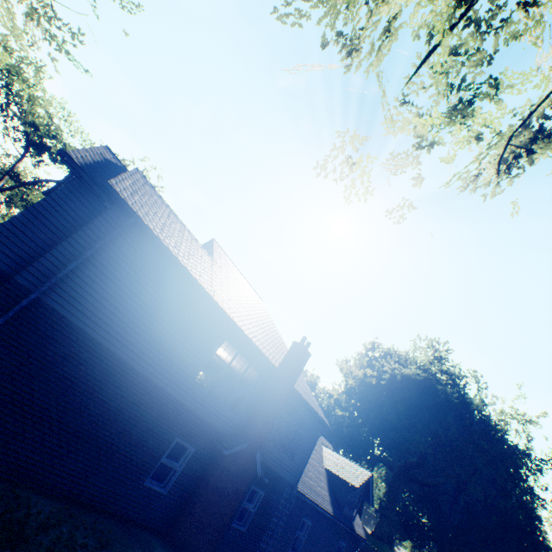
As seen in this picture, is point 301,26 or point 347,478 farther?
point 347,478

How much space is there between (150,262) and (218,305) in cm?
287

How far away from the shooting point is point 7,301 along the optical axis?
687 cm

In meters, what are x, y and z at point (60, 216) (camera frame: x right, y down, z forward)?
(-6.24, -1.74, 8.00)

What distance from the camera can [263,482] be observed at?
12.8 m

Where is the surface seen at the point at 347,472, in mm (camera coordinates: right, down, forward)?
(4983, 13741, 19328)

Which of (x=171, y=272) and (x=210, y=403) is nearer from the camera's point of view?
(x=171, y=272)

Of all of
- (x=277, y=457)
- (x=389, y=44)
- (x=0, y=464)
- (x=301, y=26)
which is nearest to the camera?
(x=301, y=26)

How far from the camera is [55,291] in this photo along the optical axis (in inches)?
296

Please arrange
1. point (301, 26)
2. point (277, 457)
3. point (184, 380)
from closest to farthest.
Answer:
point (301, 26) → point (184, 380) → point (277, 457)

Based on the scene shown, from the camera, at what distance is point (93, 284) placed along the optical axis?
8.12 metres

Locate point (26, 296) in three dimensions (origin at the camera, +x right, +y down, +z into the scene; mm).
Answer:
(-6435, 522, 7113)

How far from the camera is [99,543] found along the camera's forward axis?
22.0ft

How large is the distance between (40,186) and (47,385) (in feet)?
88.3

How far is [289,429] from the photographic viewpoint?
54.5 feet

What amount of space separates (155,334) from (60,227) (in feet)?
13.9

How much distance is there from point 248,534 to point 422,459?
38699 millimetres

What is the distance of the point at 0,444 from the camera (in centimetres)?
682

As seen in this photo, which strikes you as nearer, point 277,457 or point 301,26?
point 301,26

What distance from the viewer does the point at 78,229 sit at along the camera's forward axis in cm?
828

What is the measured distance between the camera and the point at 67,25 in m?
3.97

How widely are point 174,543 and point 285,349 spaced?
982cm

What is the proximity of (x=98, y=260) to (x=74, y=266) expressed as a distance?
0.64 m
